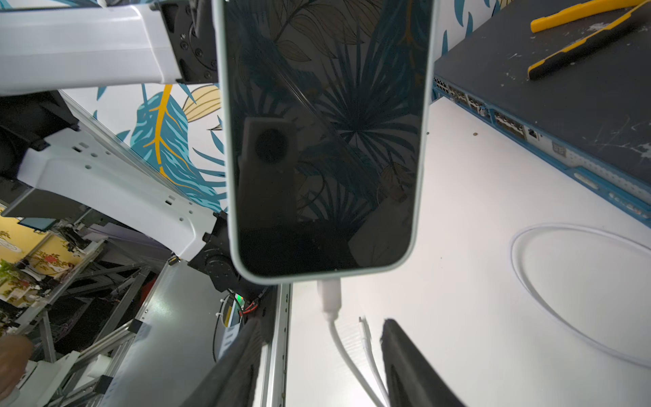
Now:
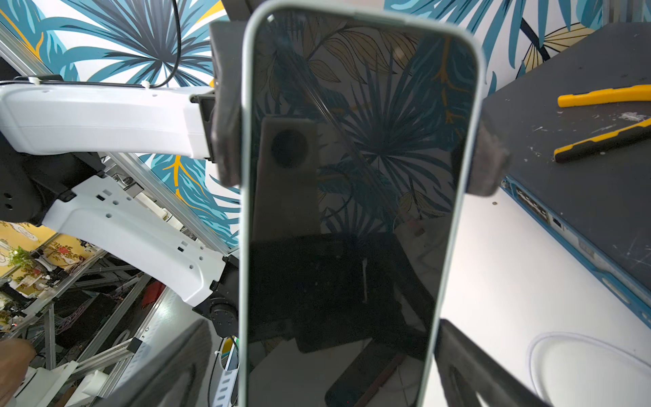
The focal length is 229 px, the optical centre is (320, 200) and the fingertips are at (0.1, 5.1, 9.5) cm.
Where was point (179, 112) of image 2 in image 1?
[140, 24]
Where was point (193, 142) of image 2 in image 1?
[160, 60]
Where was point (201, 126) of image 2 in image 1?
[166, 38]
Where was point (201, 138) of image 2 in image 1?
[169, 53]
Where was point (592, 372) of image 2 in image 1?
[566, 251]
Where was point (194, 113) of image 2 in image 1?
[157, 23]
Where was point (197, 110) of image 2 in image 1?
[160, 19]
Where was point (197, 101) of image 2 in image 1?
[158, 8]
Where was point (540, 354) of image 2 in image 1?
[522, 246]
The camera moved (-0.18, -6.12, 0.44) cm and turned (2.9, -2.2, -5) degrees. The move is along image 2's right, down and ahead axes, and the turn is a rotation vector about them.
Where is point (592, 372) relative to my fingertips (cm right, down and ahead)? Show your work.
Match in image 1: (566, 251)
Lens distortion: small, but non-square pixels can throw off triangulation
Depth ~ 19.3 cm
Right of the camera ~ 23.0 cm
Down from the camera ~ 13.5 cm
Offset = (right, down, depth) - fingertips = (23.0, 13.5, 19.3) - (0.1, 5.1, 9.5) = (22.9, 8.4, 9.8) cm
Between the fingers? no
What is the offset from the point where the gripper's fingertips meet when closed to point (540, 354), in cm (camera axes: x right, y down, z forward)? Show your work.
Match in image 1: (522, 246)
Lens distortion: small, but non-square pixels can throw off triangulation
Depth ~ 21.5 cm
Right of the camera ~ 20.8 cm
Down from the camera ~ 13.5 cm
Offset = (right, down, depth) - fingertips = (20.8, 13.5, 21.5) - (0.1, 5.1, 9.5) = (20.7, 8.4, 12.0) cm
Between the fingers? no
